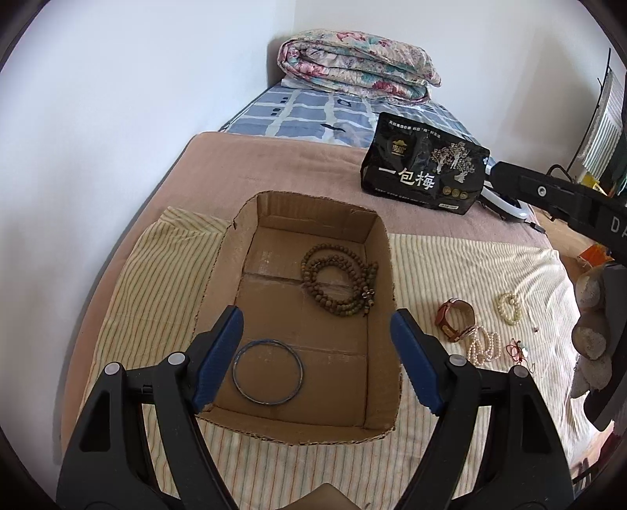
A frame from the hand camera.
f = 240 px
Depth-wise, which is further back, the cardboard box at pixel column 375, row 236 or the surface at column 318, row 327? The cardboard box at pixel column 375, row 236
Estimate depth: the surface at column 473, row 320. 26.3 centimeters
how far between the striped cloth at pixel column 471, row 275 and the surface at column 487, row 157 23.3 centimeters
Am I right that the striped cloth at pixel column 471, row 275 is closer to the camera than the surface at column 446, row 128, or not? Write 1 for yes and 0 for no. 1
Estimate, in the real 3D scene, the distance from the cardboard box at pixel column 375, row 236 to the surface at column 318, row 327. 13.4 centimeters
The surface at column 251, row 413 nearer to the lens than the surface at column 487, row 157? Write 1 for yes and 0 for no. 1
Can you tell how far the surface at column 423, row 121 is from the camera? 85.0 centimeters
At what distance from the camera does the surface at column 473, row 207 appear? 46.3 centimeters
